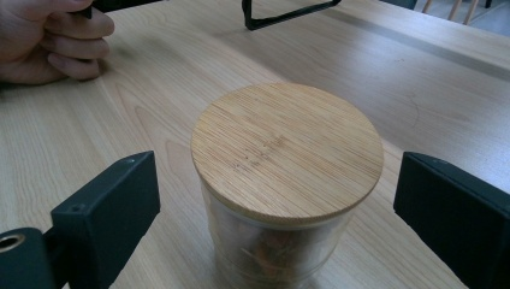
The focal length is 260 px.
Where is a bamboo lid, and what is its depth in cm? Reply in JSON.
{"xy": [288, 147], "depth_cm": 10.5}
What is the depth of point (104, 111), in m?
0.262
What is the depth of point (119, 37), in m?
0.395
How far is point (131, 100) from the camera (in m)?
0.277
